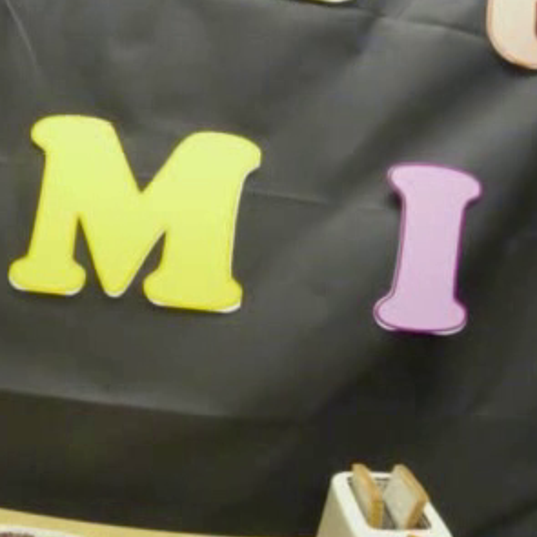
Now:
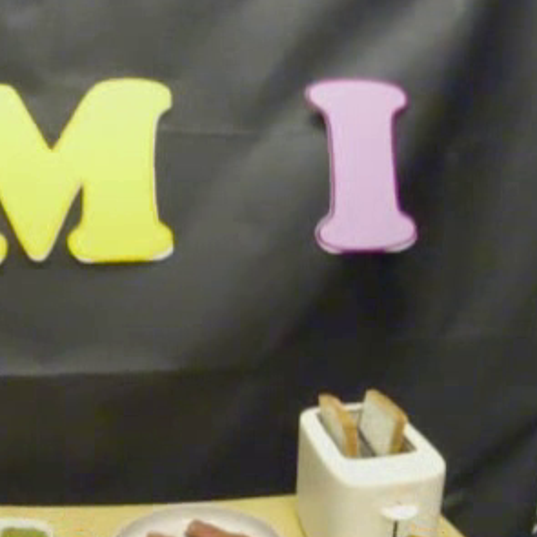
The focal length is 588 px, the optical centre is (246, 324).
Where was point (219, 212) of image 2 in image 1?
[288, 275]
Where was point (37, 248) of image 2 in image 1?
[114, 285]
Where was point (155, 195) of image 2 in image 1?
[231, 251]
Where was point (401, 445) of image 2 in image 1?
[418, 521]
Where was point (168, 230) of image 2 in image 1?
[239, 286]
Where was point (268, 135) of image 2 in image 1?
[345, 208]
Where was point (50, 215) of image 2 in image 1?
[130, 255]
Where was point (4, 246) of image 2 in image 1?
[83, 278]
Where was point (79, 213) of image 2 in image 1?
[158, 258]
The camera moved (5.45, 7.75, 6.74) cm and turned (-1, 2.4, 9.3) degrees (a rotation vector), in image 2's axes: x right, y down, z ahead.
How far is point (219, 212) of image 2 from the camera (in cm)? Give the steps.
Same point in image 1: (288, 275)
Lens distortion: too large to triangulate
Depth by eye: about 86.1 cm
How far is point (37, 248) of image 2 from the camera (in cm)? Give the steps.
Same point in image 1: (114, 285)
Lens distortion: too large to triangulate
Depth by eye: about 80.0 cm
